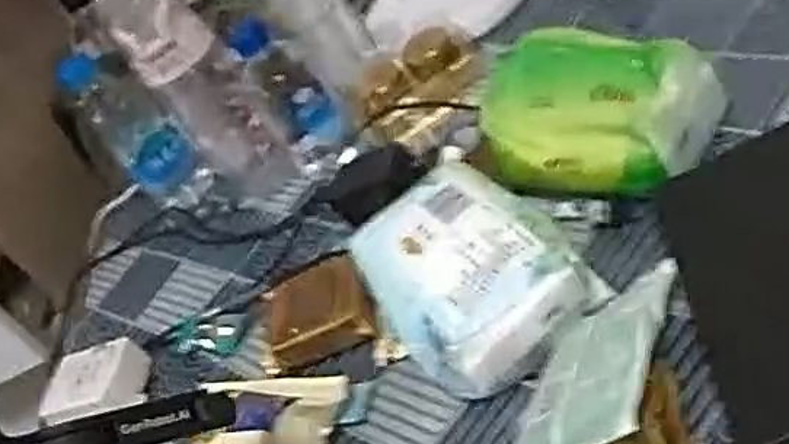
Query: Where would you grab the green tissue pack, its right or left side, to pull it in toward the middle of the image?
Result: left
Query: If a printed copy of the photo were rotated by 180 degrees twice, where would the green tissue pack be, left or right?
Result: right
